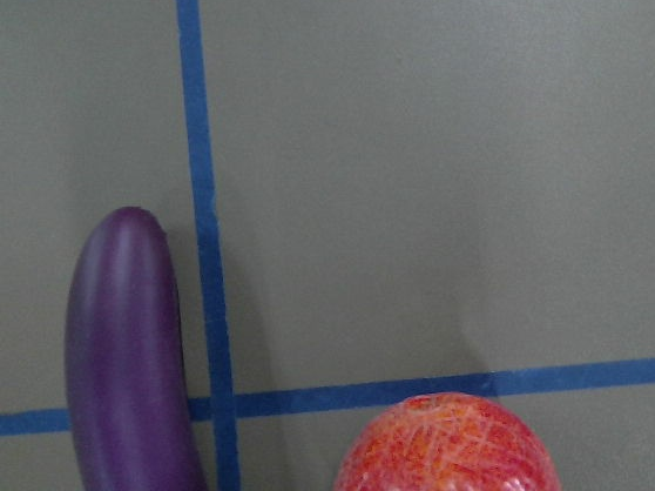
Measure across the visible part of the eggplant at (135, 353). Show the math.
True size ≈ 4.3 cm
Edge pixels: (64, 364), (181, 346)
Apparent size = √((181 − 64)² + (364 − 346)²) = 118 px
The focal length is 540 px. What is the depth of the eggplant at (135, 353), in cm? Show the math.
Distance = focal length × true size ÷ apparent size = 540 × 4.3 ÷ 118 = 19.7 cm
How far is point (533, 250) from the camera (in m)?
0.22
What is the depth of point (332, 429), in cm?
22.4
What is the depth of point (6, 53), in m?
0.25
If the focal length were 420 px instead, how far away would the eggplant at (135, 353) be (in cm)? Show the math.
Distance = focal length × true size ÷ apparent size = 420 × 4.3 ÷ 118 = 15.3 cm
